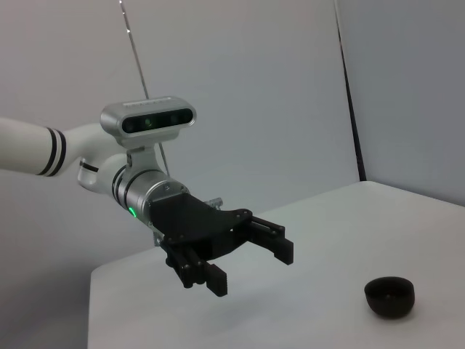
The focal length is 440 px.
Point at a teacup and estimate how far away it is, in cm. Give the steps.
Position in the image: (389, 296)
Edges: (389, 276), (389, 318)
Apparent span = 318 - 276 = 42 px
Real span: about 4.7 cm
Depth = focal length * real span / apparent span = 440 * 4.7 / 42 = 49.2 cm
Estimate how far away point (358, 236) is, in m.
0.686
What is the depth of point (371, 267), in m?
0.584
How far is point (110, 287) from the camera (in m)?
0.711
